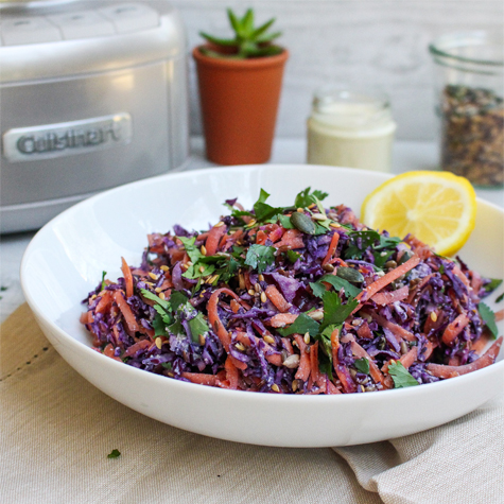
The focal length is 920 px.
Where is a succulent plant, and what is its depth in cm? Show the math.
Location: (243, 39)
Edges: (201, 48), (280, 34)
Size in the image = √((280 − 201)² + (48 − 34)²) = 80 px
Physical size ≈ 6.0 cm
Depth = focal length × physical size ÷ size in the image = 920 × 6.0 ÷ 80 = 69.0 cm
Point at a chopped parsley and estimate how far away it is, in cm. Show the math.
Location: (488, 318)
Edges: (480, 302), (497, 335)
Size in the image = √((497 − 480)² + (335 − 302)²) = 37 px
Physical size ≈ 2.0 cm
Depth = focal length × physical size ÷ size in the image = 920 × 2.0 ÷ 37 = 49.7 cm
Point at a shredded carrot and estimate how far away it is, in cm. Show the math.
Location: (386, 280)
Edges: (352, 312), (418, 257)
Size in the image = √((418 − 352)² + (312 − 257)²) = 86 px
Physical size ≈ 4.3 cm
Depth = focal length × physical size ÷ size in the image = 920 × 4.3 ÷ 86 = 46.0 cm
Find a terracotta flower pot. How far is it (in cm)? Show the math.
Location: (239, 106)
Edges: (237, 163), (241, 59)
Size in the image = √((241 − 237)² + (163 − 59)²) = 104 px
Physical size ≈ 7.8 cm
Depth = focal length × physical size ÷ size in the image = 920 × 7.8 ÷ 104 = 69.0 cm
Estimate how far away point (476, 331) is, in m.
0.485
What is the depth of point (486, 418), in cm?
44.5
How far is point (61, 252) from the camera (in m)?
0.504
